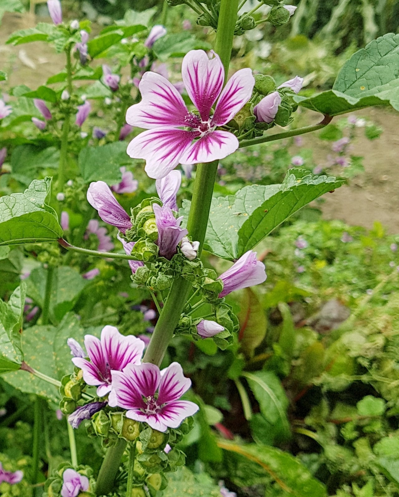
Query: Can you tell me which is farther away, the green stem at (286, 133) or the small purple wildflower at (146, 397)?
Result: small purple wildflower
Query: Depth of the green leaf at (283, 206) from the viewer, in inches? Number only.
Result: 11.5
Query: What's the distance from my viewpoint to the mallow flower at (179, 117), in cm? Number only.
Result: 28.6
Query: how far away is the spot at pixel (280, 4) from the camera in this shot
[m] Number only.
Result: 0.296
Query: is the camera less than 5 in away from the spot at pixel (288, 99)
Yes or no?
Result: No.
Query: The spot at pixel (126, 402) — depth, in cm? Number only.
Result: 30.7
